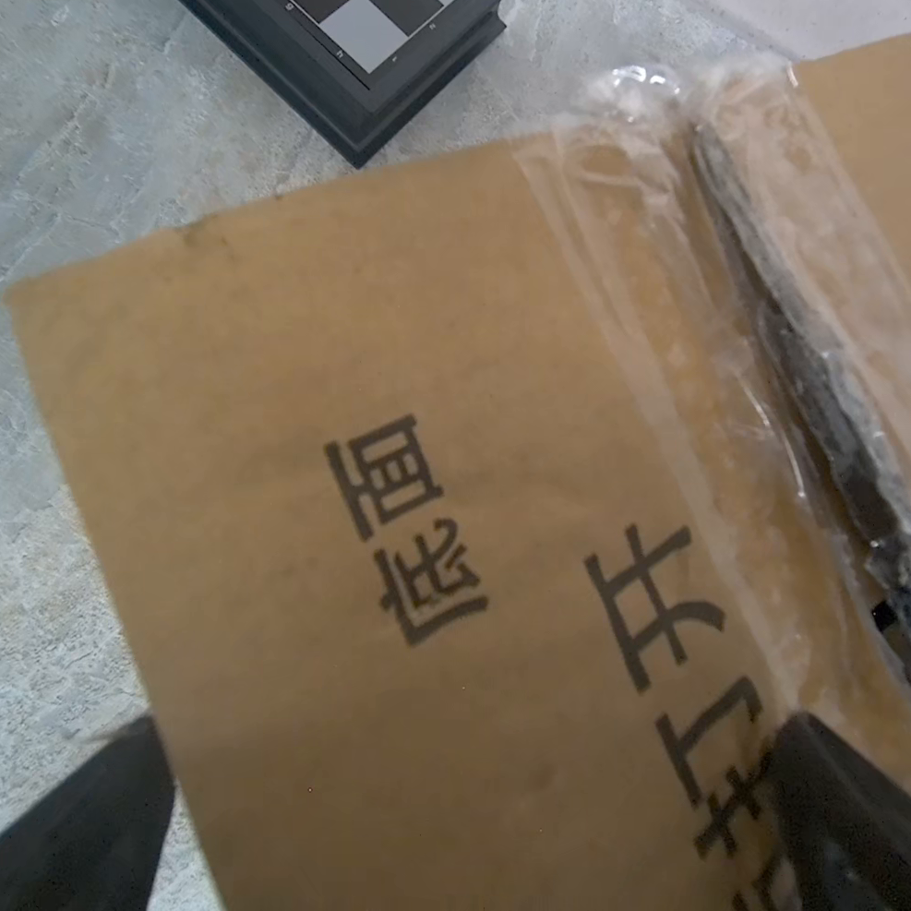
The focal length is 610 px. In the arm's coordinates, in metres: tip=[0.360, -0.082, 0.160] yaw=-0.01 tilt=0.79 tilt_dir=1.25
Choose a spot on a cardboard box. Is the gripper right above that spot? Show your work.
Cardboard box: pixel (477, 551)
Where the gripper would land: (466, 750)
Offset right in the picture ~ -0.005 m
Offset up in the picture ~ 0.026 m
Picture right, in the arm's axes = (cos(yaw), sin(yaw)) = (cos(-0.01), sin(-0.01)) = (1.000, -0.010)
Picture up, in the arm's axes = (-sin(yaw), cos(yaw)) = (0.010, 1.000)
Move = offset right * picture right + offset up * picture up = -0.005 * (1.000, -0.010) + 0.026 * (0.010, 1.000) = (-0.005, 0.026) m
Goal = tip + move = (0.360, -0.082) + (-0.005, 0.026) = (0.355, -0.056) m
Distance to move = sqrt((-0.005)**2 + 0.026**2) = 0.026 m
Lined up (within 0.02 m)? 0.026 >= 0.02, so no
